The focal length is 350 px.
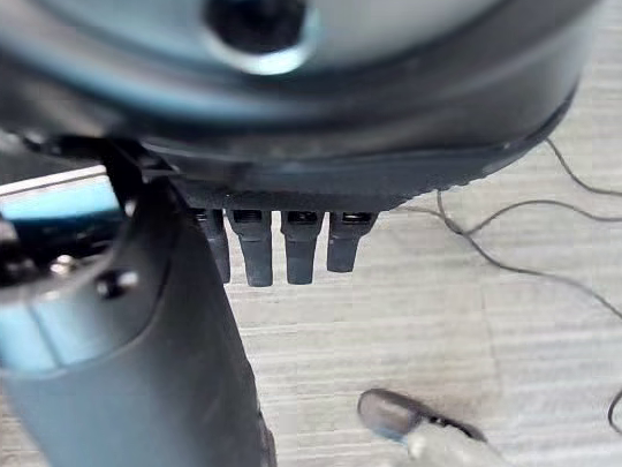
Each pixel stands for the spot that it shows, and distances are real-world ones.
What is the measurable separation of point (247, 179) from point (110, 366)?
1.48 inches

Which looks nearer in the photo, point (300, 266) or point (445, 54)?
point (445, 54)

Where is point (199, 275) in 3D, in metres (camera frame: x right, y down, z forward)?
(-0.019, 0.007, 0.059)

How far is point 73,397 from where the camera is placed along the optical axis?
0.046 m

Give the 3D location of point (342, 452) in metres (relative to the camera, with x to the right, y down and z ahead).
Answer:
(0.052, 0.366, 0.574)

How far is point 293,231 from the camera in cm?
14.1

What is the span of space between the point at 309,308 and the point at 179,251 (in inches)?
23.10

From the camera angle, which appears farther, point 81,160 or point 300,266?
point 300,266

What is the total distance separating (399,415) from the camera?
0.561 meters

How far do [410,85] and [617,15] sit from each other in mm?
1093

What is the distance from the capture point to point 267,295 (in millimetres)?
630

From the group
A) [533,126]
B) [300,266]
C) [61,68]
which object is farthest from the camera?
[300,266]

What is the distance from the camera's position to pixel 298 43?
46 mm

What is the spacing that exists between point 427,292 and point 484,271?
0.367ft

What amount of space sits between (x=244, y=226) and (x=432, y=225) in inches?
23.47

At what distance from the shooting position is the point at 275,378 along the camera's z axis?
0.598 metres

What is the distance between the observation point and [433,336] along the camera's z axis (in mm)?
620

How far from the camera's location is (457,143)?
0.203 ft

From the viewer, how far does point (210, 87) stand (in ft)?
0.152

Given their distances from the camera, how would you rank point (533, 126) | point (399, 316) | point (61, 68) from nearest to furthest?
1. point (61, 68)
2. point (533, 126)
3. point (399, 316)

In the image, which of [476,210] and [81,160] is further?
[476,210]

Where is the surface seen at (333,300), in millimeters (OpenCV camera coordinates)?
(40, 122, 631)

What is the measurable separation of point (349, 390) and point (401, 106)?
0.618 metres
